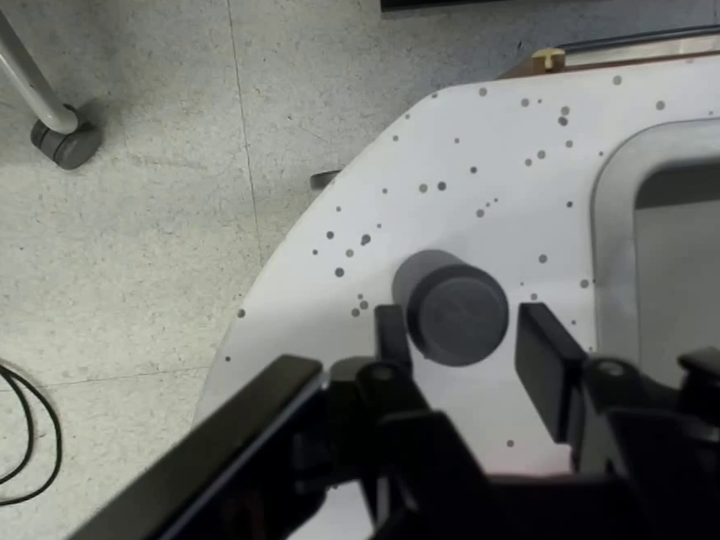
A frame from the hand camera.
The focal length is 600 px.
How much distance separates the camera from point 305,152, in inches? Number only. 29.8
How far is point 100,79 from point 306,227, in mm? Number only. 645
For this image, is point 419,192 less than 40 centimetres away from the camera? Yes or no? yes
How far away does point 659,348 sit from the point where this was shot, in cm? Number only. 28.7
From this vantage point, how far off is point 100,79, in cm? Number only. 73.6
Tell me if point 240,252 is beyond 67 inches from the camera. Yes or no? no
